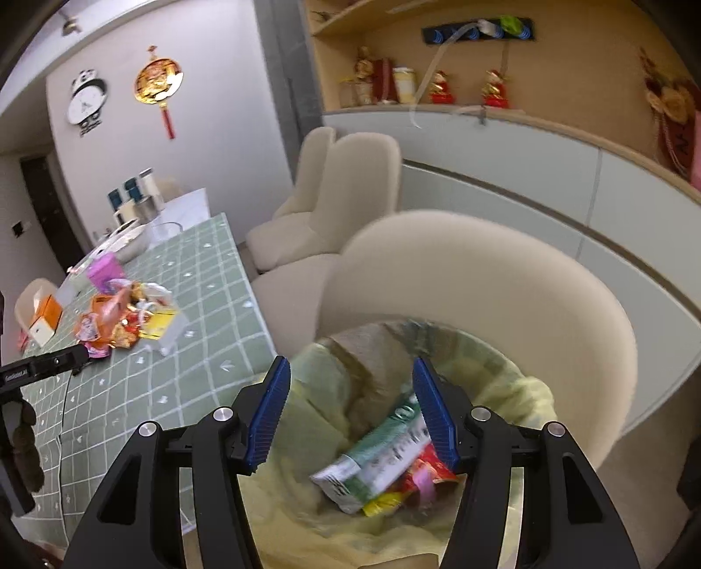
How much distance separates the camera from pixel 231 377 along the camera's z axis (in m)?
0.267

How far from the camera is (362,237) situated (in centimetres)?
29.0

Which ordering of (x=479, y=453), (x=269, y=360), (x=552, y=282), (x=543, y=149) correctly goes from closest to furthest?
(x=479, y=453) → (x=552, y=282) → (x=269, y=360) → (x=543, y=149)

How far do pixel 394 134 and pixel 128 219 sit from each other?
1.166 metres

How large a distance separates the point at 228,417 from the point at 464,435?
7.0 cm

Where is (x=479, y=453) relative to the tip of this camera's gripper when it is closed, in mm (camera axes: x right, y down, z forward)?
(33, 6, -73)

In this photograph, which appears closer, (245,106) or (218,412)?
(218,412)

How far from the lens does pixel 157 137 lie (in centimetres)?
134.1

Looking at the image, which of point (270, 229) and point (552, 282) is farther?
point (270, 229)

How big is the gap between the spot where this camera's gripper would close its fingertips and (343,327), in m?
0.190

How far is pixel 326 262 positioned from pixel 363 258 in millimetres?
752

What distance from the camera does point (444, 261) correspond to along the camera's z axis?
9.43 inches

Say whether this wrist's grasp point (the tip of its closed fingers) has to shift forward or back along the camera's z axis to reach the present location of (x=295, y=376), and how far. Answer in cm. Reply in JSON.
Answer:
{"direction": "forward", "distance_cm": 8.4}

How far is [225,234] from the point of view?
1.865ft

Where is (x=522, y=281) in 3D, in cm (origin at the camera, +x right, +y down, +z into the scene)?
(14.3, -1.1, 19.5)

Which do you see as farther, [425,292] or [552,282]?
[425,292]

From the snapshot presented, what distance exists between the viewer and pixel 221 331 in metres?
0.323

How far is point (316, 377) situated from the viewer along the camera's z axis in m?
0.225

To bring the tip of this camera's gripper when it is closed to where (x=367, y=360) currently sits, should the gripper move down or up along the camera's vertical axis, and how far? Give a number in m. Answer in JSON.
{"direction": "down", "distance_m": 0.025}

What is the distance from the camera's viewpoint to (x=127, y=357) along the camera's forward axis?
309 millimetres

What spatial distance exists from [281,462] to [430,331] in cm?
18.0

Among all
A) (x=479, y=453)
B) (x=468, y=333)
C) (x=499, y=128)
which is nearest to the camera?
(x=479, y=453)

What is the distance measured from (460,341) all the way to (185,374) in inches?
12.35

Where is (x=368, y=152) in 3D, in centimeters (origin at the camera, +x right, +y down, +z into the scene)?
(5.0, -41.7, 71.9)

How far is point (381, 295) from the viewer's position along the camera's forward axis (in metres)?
0.280

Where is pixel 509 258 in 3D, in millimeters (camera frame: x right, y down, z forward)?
(135, -31, 203)

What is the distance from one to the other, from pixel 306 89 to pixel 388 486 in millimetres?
1689
